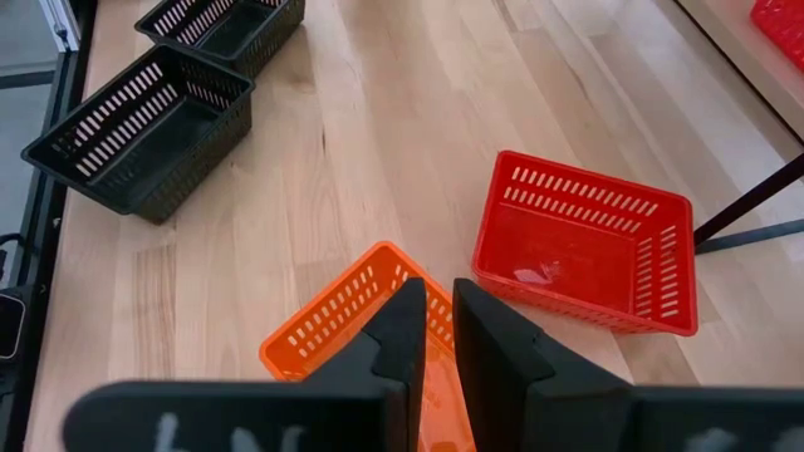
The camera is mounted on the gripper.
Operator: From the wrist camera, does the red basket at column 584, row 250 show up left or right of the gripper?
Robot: Hmm, right.
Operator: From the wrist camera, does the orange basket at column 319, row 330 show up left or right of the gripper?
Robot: Hmm, left.
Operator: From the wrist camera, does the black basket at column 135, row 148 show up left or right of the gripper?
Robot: Hmm, left.
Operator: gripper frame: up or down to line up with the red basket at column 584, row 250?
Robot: For pointing at the red basket at column 584, row 250, the required vertical shift in the gripper's own frame is down.
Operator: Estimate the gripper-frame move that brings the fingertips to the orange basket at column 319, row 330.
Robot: Move the gripper 6.8 cm left, 11.4 cm down and 14.4 cm forward.
